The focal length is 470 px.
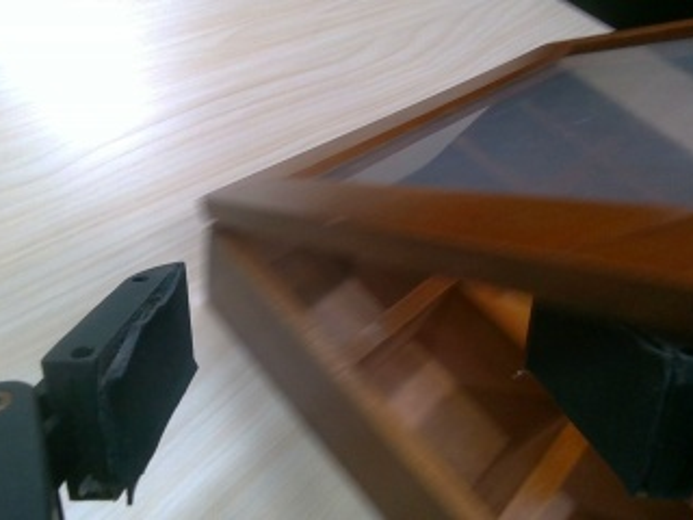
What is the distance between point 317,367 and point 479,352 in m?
0.099

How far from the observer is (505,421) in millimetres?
204

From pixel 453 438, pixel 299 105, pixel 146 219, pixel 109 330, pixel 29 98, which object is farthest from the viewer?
pixel 299 105

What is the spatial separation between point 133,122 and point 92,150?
0.031 m

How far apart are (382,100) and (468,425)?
8.75 inches

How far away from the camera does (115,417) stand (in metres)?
0.064

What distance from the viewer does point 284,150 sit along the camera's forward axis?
27.3 centimetres

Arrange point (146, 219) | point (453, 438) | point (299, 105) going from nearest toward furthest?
point (453, 438) → point (146, 219) → point (299, 105)

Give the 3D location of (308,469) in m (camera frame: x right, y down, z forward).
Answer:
(-0.014, 0.079, 0.176)

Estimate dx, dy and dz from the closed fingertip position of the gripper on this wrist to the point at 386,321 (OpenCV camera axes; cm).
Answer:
(1.6, 2.1, 10.4)

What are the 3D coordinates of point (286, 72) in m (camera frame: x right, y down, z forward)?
(-0.041, -0.128, 0.320)

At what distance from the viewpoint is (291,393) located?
18.1 cm

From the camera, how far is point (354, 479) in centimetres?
17.2

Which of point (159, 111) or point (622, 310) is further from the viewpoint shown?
point (159, 111)

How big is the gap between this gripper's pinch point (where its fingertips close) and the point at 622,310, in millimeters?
57

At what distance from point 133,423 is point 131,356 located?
0.035 ft

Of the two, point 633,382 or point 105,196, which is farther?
point 105,196

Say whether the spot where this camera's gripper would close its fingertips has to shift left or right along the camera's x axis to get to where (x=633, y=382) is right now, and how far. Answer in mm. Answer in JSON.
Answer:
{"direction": "right", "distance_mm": 40}

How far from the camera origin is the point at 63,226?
0.207 metres

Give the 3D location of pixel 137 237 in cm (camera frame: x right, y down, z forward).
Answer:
(-9.8, -1.1, 21.4)

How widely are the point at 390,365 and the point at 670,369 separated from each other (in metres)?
0.149

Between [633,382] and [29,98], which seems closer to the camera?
[633,382]

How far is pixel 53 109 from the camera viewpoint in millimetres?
246

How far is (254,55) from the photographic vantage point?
0.321 metres

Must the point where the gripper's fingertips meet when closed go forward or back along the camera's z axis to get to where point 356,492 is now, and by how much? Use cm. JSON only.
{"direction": "forward", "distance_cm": 6.1}

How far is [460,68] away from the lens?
382 millimetres
